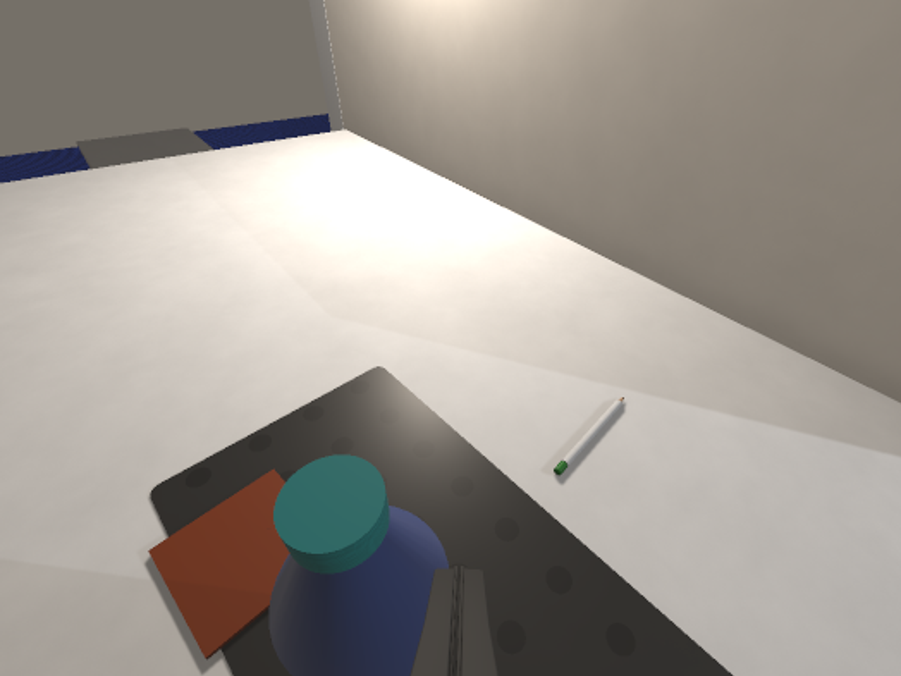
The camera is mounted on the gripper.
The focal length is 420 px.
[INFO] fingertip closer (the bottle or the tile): the bottle
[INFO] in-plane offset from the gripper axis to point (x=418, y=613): left: 1.5 cm, down: 4.2 cm
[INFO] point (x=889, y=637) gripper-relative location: right: 29.2 cm, down: 18.2 cm, forward: 14.4 cm
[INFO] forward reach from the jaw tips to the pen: 27.8 cm
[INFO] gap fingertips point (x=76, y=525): 37.9 cm
